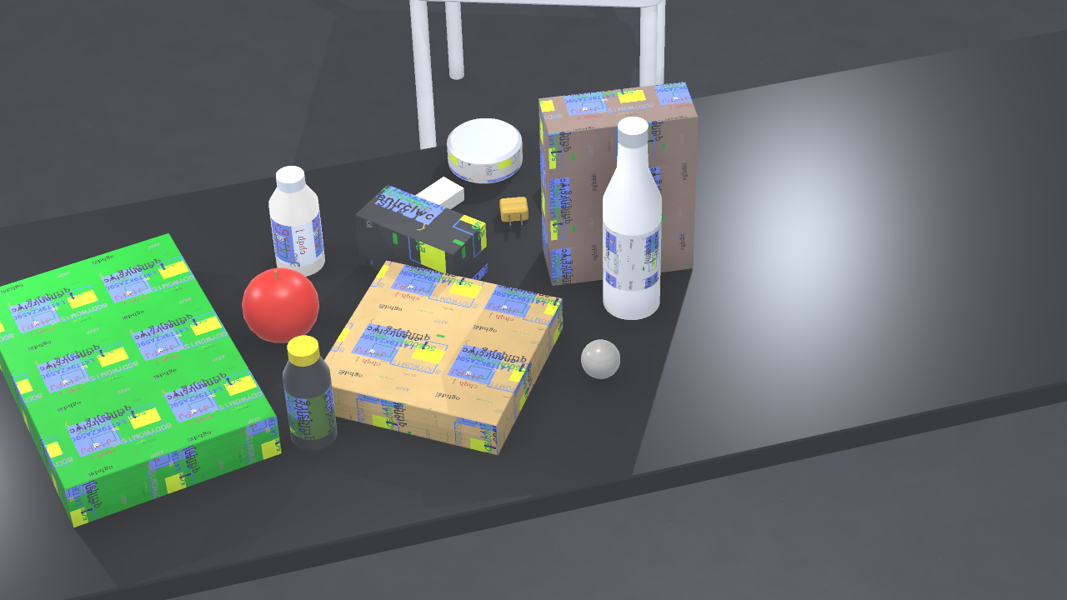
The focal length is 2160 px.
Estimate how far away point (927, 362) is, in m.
2.207
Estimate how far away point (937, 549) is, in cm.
319.5
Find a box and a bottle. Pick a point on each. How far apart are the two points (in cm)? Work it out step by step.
Box: pixel (442, 356), depth ~ 216.9 cm
Bottle: pixel (308, 396), depth ~ 208.4 cm
Difference across the image ~ 13.0 cm
Depth difference = 216.9 - 208.4 = 8.5 cm
Straight-line distance = sqrt(difference across the image**2 + depth difference**2) = sqrt(13.0**2 + 8.5**2) = 15.5 cm
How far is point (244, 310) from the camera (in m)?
2.224
